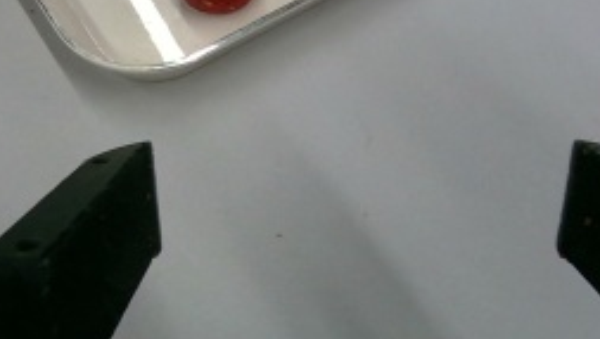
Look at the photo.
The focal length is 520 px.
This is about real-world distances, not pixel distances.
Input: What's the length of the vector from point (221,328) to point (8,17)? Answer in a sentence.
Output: distance from point (221,328) to point (8,17) is roughly 0.126m
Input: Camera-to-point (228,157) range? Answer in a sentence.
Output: From where the picture was taken, point (228,157) is about 0.165m away.
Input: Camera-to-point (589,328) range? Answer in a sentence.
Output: Relative to the camera, point (589,328) sits at a depth of 0.158m.
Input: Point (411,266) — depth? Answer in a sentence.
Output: The distance between the lens and point (411,266) is 0.159m.
